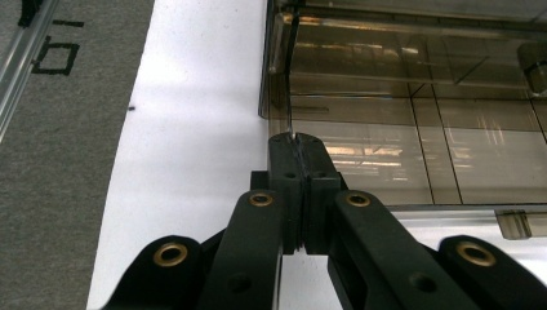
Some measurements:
The distance from the camera to point (461, 231) comes out to one hundred twenty-five millimetres.
Point (441, 76) and point (475, 91) are sixty-eight millimetres apart.
Point (132, 101) is at a depth of one hundred forty-seven millimetres.
The image puts point (475, 91) at a depth of one hundred sixty-four millimetres.
